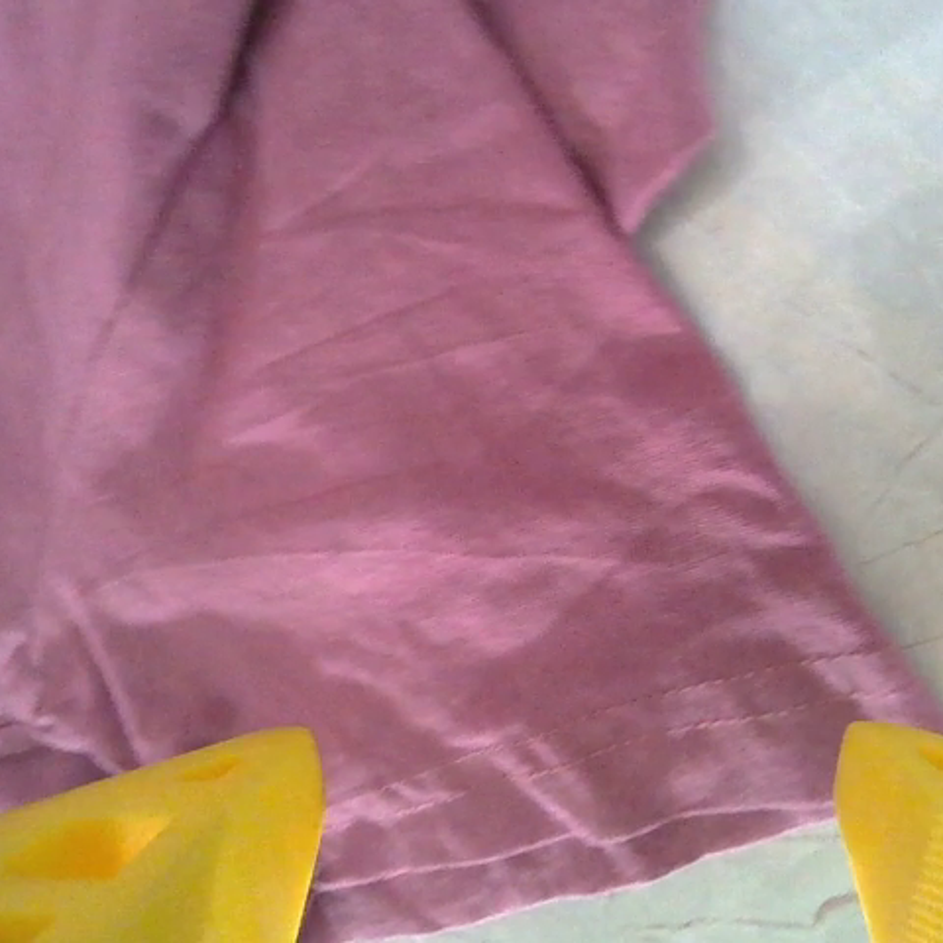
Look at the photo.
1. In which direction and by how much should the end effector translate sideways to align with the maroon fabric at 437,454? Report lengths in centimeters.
left 2.3 centimeters
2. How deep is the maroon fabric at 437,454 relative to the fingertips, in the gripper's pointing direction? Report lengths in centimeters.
approx. 5.0 centimeters
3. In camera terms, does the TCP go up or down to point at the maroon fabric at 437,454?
up
